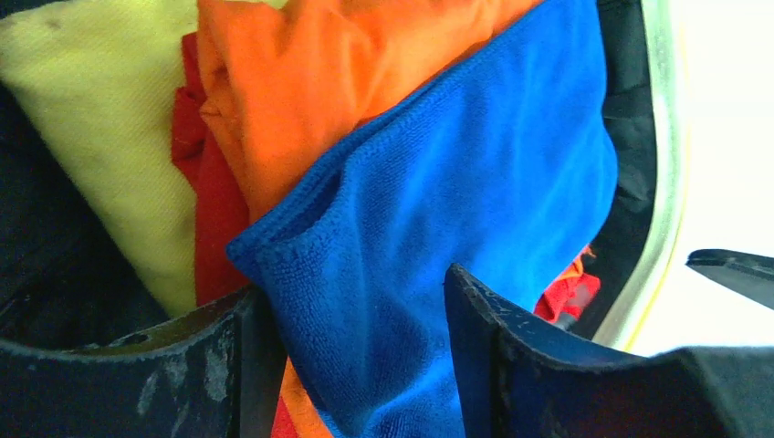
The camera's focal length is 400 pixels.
### How far should I advance the hand so its fingertips are level with the blue cloth at column 468, row 182 in cm?
4.8

### Does the ray from the fingers go within 2 cm of the blue cloth at column 468, row 182? Yes or no?
No.

